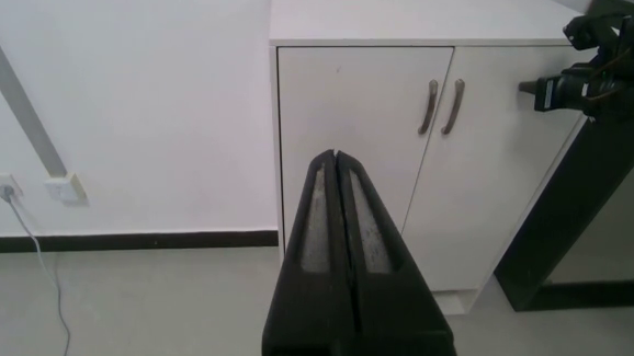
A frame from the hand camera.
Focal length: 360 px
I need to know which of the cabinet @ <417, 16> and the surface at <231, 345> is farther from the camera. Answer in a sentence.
Comparing the cabinet @ <417, 16> with the surface at <231, 345>, the object at greater depth is the surface at <231, 345>.
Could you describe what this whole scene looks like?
A black gripper points into a room with a pale floor, a white wall and a dark baseboard. A white cabinet with two doors and curved metal handles stands against the wall, and a white cable runs down from a wall socket on the left. Some black equipment is partly visible at the right edge.
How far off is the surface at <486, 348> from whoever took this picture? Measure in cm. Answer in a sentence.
From the look of it, the surface at <486, 348> is 94.9cm from the camera.
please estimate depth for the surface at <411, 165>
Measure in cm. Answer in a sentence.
The depth at the surface at <411, 165> is 61.4cm.
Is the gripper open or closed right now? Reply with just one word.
Closed
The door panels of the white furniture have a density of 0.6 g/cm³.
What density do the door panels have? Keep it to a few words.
0.6 g/cm³
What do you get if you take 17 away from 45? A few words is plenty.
It's 28
